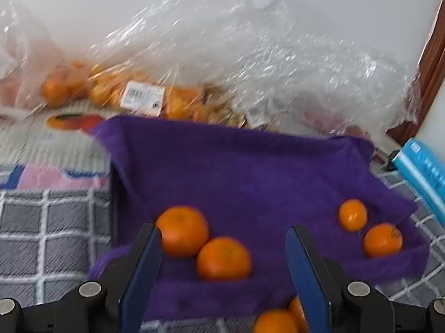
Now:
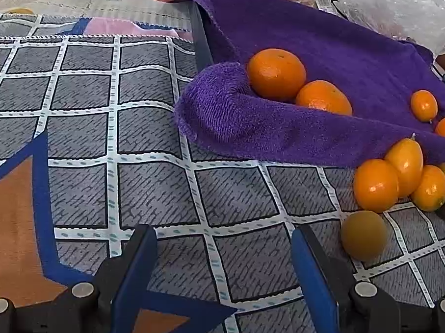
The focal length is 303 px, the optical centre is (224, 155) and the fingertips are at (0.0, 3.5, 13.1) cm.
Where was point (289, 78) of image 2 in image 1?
[189, 241]
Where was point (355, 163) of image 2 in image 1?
[255, 312]
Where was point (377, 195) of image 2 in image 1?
out of view
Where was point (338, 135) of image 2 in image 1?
[231, 297]
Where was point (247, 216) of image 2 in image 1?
out of view
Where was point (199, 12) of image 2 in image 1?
[113, 169]
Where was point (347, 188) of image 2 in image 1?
out of view
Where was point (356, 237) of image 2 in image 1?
out of view
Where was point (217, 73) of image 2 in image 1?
[112, 260]
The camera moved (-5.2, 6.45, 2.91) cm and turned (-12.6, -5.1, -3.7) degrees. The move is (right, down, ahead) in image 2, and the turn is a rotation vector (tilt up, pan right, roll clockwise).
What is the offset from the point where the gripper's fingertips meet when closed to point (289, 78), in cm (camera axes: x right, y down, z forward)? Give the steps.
In image 1: (189, 241)
Lens distortion: too large to triangulate
Estimated depth ≈ 19.4 cm
Right of the camera ≈ 4.4 cm
Down from the camera ≈ -5.1 cm
Offset = (right, down, depth) - fingertips = (4.4, -5.1, 19.4) - (0.0, 3.5, 13.1) = (4.4, -8.6, 6.3) cm
Is that point where the fingertips would close? no
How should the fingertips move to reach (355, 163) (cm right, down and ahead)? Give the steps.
In image 1: (255, 312)
Lens distortion: too large to triangulate
Estimated depth ≈ 18.6 cm
Right of the camera ≈ 8.6 cm
Down from the camera ≈ 0.5 cm
Offset = (right, down, depth) - fingertips = (8.6, 0.5, 18.6) - (0.0, 3.5, 13.1) = (8.6, -3.0, 5.5) cm
Is that point where the fingertips would close? no
